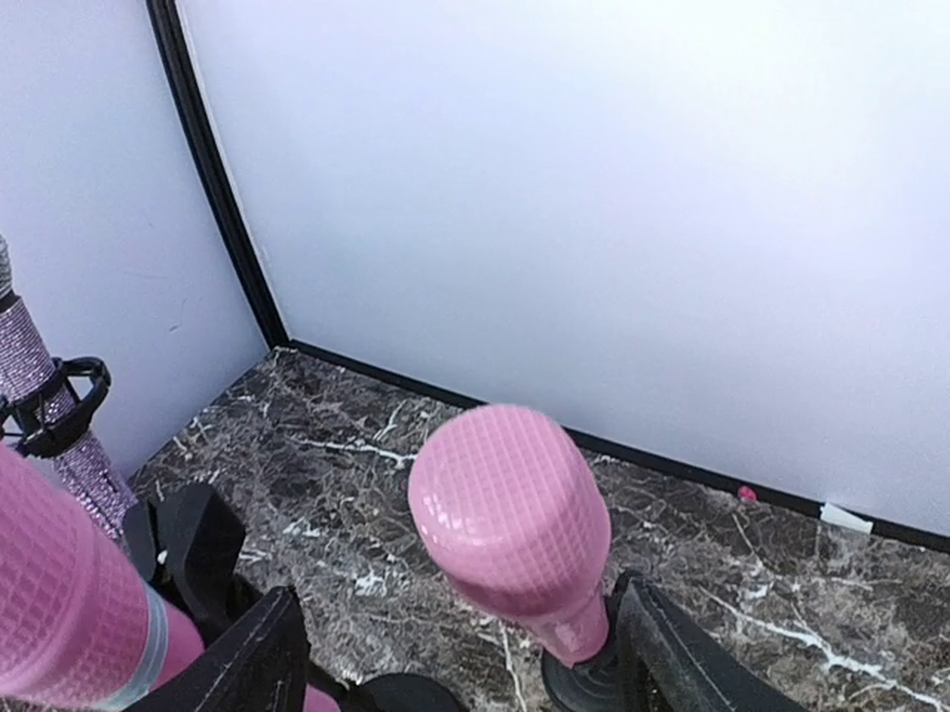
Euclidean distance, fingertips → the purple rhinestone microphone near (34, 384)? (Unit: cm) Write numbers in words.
twenty-eight centimetres

